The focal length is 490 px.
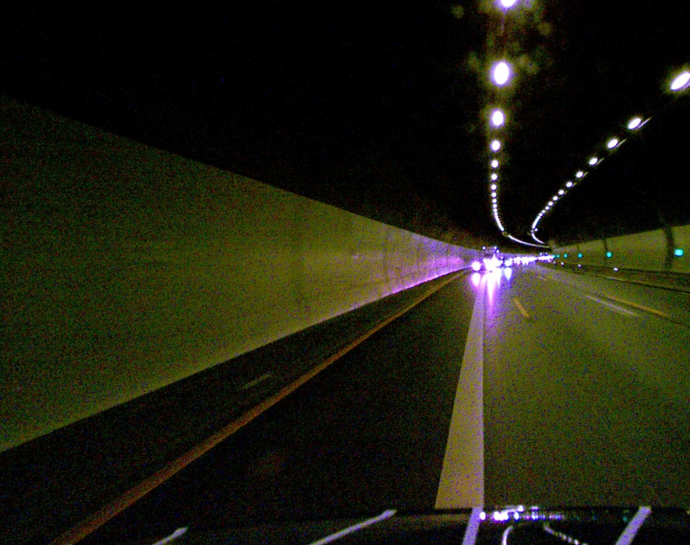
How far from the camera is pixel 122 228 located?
22.1 feet

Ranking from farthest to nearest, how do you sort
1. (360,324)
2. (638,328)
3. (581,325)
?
(360,324), (581,325), (638,328)

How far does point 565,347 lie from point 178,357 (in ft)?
20.0

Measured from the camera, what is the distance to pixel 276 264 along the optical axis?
11.0 metres

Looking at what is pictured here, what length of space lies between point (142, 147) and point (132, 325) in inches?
83.4

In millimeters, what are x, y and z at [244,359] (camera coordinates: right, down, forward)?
(-1491, 1436, 9001)

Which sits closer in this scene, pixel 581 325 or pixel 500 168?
pixel 581 325

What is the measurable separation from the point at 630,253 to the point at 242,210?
39517 millimetres

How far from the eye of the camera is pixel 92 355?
6.21 meters

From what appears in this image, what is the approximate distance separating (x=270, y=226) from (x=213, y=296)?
2.38 m

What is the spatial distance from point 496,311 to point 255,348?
7.91m

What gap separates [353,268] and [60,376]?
11.1 metres

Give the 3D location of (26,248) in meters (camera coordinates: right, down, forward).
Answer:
(-2.79, -0.23, 5.59)

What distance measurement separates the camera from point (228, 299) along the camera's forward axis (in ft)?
29.6

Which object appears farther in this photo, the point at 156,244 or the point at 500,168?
the point at 500,168

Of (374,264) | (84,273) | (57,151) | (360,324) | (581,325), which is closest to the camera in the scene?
(57,151)

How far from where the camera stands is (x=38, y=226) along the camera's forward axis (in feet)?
18.6

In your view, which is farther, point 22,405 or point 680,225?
point 680,225

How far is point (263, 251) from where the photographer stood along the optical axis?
10323mm

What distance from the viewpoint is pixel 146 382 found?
270 inches

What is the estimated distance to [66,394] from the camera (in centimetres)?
580

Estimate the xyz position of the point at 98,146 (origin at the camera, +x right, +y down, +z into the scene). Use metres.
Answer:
(-2.43, -1.33, 6.07)

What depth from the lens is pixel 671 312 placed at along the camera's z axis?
38.7ft
